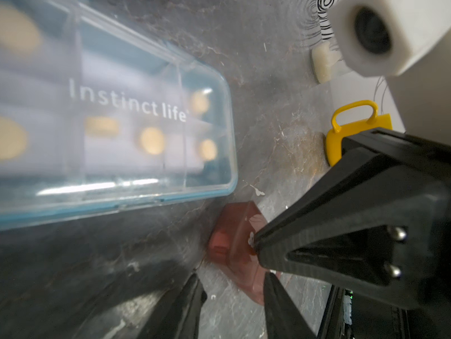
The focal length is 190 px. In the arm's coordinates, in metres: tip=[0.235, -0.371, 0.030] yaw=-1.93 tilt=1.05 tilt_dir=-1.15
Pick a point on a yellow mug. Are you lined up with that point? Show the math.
Yellow mug: pixel (335, 141)
Going straight down, the gripper lands at: (222, 276)
Offset right in the image: about 0.284 m
Offset up in the image: about 0.142 m
Image right, in the arm's axes = (cos(yaw), sin(yaw)) = (cos(-1.93), sin(-1.93)) = (-0.352, -0.936)
Image up, in the arm's axes = (-sin(yaw), cos(yaw)) = (0.936, -0.352)
Move = offset right * image right + offset up * image up = 0.284 * (-0.352, -0.936) + 0.142 * (0.936, -0.352) = (0.033, -0.316) m
Goal = tip + move = (0.235, -0.371) + (0.033, -0.316) = (0.268, -0.687) m
Distance to move = sqrt(0.033^2 + (-0.316)^2) = 0.318 m
Lined up (within 0.02 m)? 0.318 >= 0.02, so no
